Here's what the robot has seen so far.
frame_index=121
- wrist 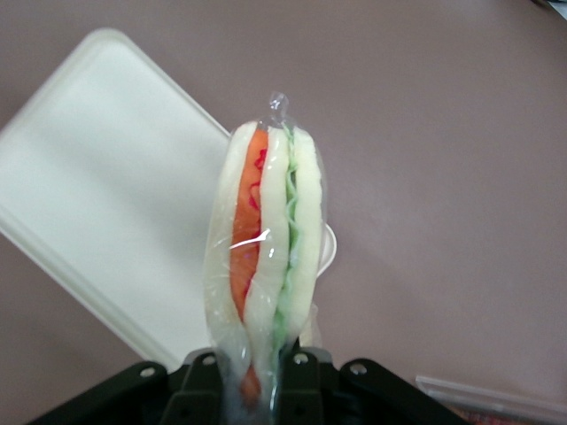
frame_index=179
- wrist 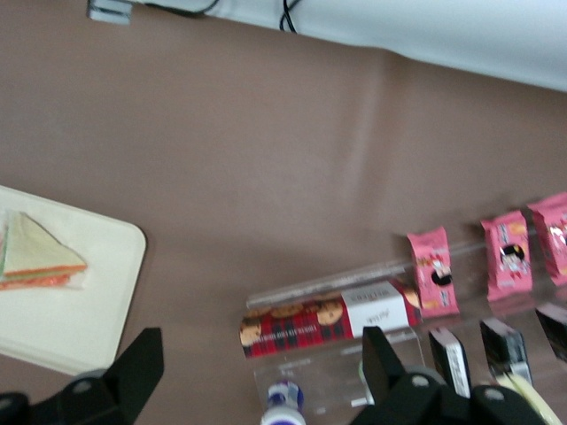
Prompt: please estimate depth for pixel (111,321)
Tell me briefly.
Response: The range from the camera to pixel (111,321) is 0.564 m.

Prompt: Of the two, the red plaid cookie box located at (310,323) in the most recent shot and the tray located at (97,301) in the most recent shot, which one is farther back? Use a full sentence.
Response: Comparing the tray located at (97,301) in the most recent shot and the red plaid cookie box located at (310,323) in the most recent shot, the more distant object is the tray.

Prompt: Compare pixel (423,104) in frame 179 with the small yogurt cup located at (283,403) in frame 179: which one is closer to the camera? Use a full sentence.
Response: Between pixel (423,104) in frame 179 and the small yogurt cup located at (283,403) in frame 179, the one that comes first in depth is the small yogurt cup located at (283,403) in frame 179.

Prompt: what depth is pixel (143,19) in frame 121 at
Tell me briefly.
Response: The depth of pixel (143,19) in frame 121 is 0.392 m.

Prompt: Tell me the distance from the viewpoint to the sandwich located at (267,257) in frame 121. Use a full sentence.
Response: The z-distance from the camera to the sandwich located at (267,257) in frame 121 is 0.132 m.

